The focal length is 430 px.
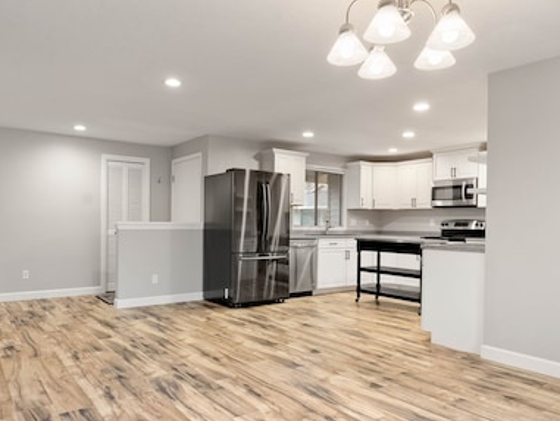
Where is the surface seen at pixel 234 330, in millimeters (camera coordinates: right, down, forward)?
(-473, 1249, 4361)

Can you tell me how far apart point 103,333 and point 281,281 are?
2.55 m

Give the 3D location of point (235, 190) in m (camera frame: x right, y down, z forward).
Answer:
(-0.58, -0.25, 5.61)

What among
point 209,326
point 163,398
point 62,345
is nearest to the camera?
point 163,398

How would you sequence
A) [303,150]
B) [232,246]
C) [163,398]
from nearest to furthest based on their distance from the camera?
1. [163,398]
2. [232,246]
3. [303,150]

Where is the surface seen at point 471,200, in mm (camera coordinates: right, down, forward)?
(2940, -133, 6576)

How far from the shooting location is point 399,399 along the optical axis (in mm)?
2630

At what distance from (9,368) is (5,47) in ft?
7.74

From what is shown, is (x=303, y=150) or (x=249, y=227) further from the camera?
(x=303, y=150)

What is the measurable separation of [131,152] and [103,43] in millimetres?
4005

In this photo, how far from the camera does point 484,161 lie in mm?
4565

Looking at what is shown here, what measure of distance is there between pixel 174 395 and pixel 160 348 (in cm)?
109

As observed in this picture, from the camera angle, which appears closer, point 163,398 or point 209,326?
point 163,398

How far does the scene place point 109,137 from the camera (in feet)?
21.3

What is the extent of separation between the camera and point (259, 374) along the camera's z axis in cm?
305

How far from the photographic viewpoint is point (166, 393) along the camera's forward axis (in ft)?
8.80

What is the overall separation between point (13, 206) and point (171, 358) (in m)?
3.96

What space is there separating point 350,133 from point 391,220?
288 centimetres

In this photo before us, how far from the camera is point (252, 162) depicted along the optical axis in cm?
668

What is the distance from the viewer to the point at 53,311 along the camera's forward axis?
517 cm

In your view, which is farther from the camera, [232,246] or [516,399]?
[232,246]

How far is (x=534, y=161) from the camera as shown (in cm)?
325

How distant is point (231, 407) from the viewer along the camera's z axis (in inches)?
98.3
